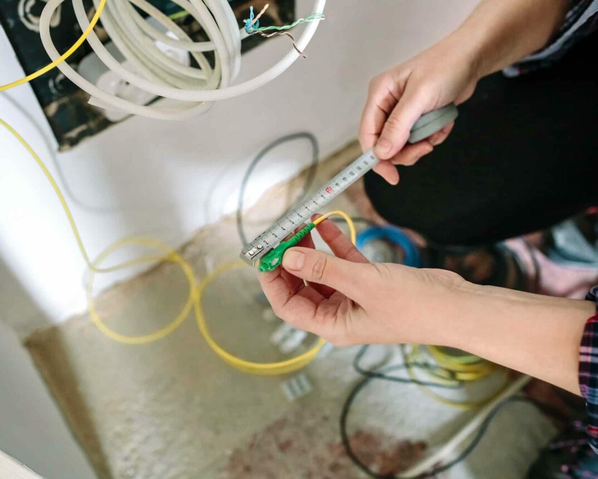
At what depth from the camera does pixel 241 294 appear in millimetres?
1104

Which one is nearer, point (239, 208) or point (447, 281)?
point (447, 281)

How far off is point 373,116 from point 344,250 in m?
0.19

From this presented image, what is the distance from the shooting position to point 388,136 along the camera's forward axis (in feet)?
2.13

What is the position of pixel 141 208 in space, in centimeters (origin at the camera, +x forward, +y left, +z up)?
(94, 30, 6)

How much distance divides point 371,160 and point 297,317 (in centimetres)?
24

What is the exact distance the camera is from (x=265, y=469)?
3.18ft

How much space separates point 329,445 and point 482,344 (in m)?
0.57

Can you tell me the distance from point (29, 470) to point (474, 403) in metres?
0.86

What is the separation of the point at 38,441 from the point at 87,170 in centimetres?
40

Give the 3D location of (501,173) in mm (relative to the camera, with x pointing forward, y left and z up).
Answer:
(838, -348, 113)

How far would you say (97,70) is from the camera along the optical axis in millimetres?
607

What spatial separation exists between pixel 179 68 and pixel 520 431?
38.1 inches

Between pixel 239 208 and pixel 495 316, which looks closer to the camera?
pixel 495 316

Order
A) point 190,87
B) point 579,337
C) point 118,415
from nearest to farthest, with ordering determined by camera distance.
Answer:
point 579,337, point 190,87, point 118,415

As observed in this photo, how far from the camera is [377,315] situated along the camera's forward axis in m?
0.56

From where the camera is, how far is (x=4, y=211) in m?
0.73

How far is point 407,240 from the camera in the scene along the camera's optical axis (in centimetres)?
114

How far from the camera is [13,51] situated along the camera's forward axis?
1.85 feet

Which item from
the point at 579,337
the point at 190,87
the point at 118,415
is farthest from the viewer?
the point at 118,415

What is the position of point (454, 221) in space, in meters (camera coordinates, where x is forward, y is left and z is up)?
(0.87, -0.28, 0.03)

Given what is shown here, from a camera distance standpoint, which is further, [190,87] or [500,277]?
[500,277]

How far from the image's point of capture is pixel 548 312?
20.0 inches
